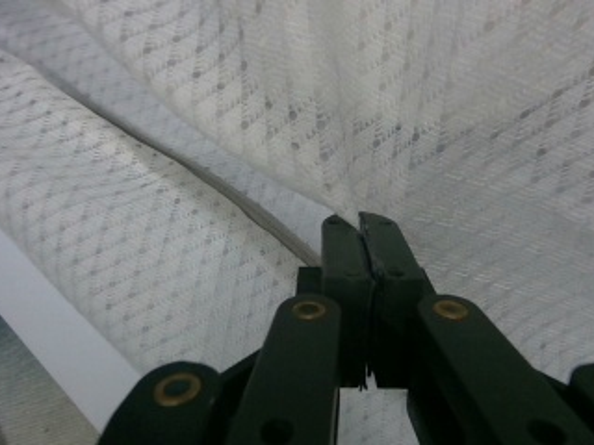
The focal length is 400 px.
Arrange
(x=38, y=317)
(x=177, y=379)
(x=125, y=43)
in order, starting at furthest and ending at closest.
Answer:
(x=38, y=317) > (x=125, y=43) > (x=177, y=379)

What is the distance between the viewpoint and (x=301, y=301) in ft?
0.250

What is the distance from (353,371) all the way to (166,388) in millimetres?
39

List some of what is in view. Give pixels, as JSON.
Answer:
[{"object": "thicker seam band", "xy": [232, 190]}]

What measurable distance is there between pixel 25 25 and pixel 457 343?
0.197 m

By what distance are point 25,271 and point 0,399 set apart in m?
0.096

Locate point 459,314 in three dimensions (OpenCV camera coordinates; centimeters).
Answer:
(2.9, 1.6, 7.0)

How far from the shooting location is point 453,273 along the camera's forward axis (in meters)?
0.142

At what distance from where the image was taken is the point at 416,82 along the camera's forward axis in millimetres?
126

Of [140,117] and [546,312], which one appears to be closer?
[546,312]

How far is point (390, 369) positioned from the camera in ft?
0.263

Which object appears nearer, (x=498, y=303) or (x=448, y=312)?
(x=448, y=312)

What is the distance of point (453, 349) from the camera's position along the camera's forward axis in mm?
61

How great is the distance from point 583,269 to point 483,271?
0.032m

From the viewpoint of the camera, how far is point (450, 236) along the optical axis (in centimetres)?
14.2

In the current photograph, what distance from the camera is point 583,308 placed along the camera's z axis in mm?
131

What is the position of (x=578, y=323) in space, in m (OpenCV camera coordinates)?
(0.096, 0.035, 0.132)

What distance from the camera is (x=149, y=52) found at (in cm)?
12.5
